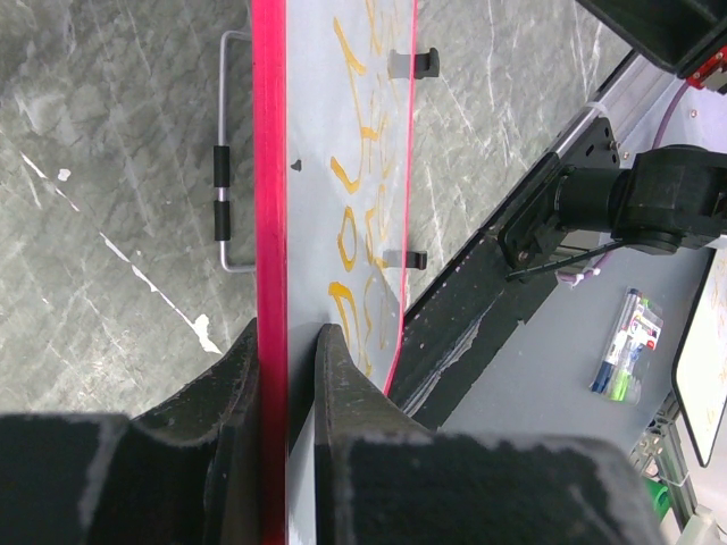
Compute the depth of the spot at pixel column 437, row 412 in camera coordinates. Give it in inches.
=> 18.9 inches
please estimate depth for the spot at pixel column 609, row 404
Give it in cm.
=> 69.3 centimetres
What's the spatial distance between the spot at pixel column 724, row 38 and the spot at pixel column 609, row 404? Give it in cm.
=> 59.5 centimetres
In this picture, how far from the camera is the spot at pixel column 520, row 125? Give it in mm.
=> 488 millimetres
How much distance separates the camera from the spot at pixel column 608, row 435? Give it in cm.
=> 70.8 centimetres
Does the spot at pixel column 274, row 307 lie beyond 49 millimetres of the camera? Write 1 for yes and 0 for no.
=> 1
